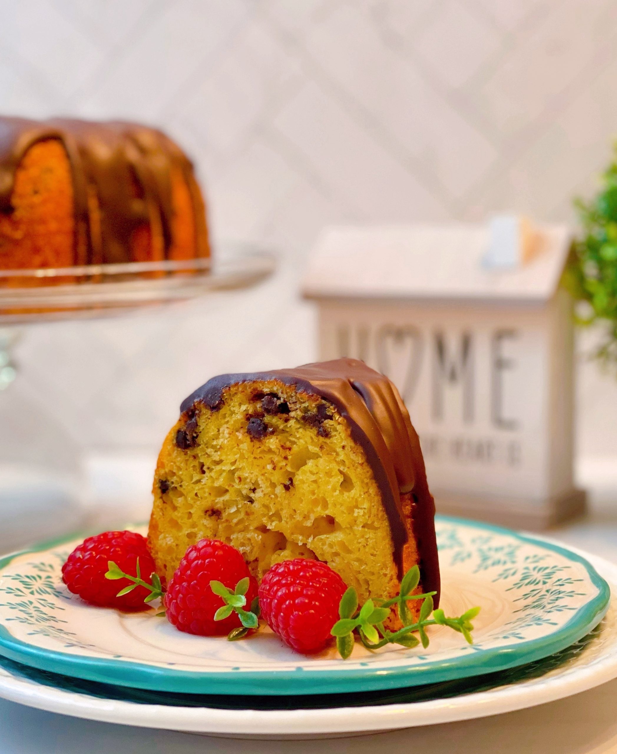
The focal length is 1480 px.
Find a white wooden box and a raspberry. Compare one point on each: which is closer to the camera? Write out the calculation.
White wooden box: pixel (464, 359), depth ~ 64.4 cm
Raspberry: pixel (302, 602), depth ~ 38.7 cm
Comparison: 38.7 < 64.4
Closer to the camera: raspberry
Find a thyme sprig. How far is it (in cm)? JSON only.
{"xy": [382, 612], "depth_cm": 38.8}
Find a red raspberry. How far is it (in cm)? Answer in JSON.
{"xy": [199, 592], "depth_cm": 40.6}
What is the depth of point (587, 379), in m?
0.85
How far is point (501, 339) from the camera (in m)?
0.63
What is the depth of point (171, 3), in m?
0.88
